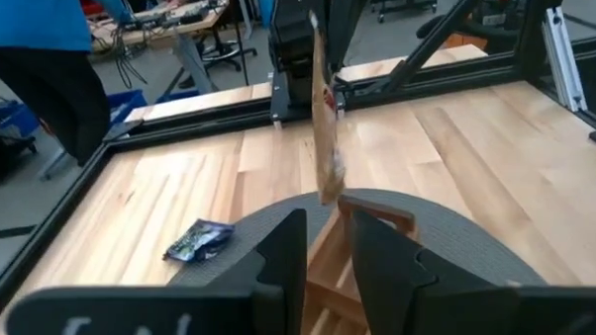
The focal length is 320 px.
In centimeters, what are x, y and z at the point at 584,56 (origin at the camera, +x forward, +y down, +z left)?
(49.8, -17.5, -45.2)

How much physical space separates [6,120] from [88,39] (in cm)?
177.6

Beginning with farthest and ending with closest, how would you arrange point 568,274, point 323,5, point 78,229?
point 78,229, point 568,274, point 323,5

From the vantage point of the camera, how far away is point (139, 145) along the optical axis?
22.69 inches

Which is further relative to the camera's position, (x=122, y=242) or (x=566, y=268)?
(x=122, y=242)

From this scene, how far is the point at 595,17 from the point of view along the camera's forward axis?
237.5 cm

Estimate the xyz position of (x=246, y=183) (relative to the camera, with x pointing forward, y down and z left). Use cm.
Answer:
(44.6, 2.2, 7.2)

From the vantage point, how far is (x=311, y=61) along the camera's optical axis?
1.610 feet

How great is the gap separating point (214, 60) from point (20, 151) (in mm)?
1753

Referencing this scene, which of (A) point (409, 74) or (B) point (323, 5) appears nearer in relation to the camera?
(B) point (323, 5)

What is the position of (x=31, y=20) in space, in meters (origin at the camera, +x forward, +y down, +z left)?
(1.288, -0.592, 1.071)

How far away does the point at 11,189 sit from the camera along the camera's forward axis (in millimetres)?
2242

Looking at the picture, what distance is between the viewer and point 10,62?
1400mm

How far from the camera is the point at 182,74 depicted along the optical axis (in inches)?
123.63

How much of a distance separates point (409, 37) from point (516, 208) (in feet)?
9.61

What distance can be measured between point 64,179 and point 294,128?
2338mm

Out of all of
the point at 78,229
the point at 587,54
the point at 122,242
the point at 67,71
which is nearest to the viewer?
the point at 122,242

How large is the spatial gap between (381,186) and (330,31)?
27.2 centimetres

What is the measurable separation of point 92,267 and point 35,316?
1.367 feet

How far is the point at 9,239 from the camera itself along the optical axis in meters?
1.82

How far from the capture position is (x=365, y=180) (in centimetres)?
40.4

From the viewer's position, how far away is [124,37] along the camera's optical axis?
1667 mm

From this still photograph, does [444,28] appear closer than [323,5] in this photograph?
No
